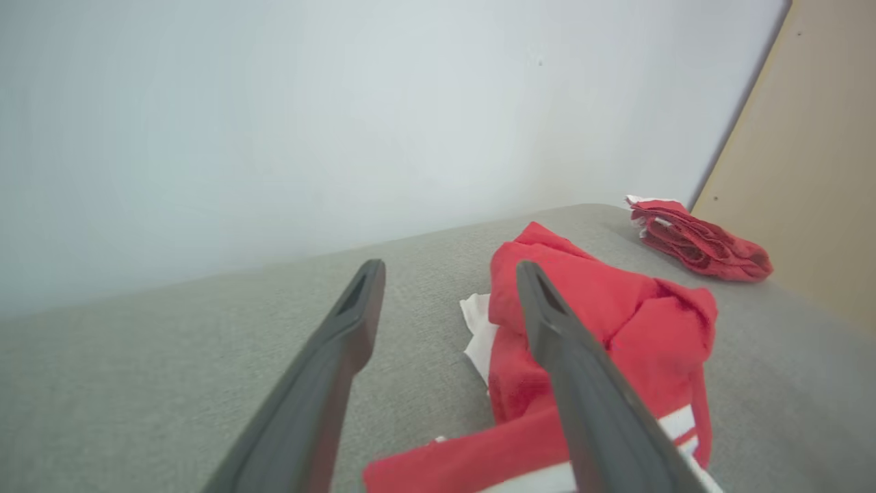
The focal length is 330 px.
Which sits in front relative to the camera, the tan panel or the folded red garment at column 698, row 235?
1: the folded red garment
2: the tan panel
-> 1
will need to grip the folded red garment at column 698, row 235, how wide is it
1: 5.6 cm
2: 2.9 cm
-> 1
